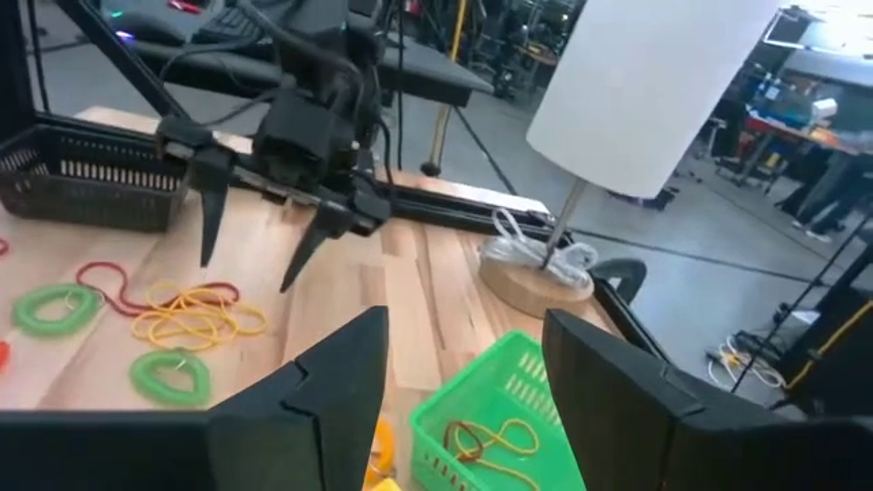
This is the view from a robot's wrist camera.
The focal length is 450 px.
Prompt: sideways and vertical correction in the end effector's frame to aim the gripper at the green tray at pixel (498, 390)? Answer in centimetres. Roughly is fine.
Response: Right: 5 centimetres, then down: 20 centimetres.

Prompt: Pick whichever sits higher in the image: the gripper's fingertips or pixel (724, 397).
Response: The gripper's fingertips.

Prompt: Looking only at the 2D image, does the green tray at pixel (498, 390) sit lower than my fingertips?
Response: Yes.

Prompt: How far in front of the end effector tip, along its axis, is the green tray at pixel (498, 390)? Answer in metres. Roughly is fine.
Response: Approx. 0.22 metres.

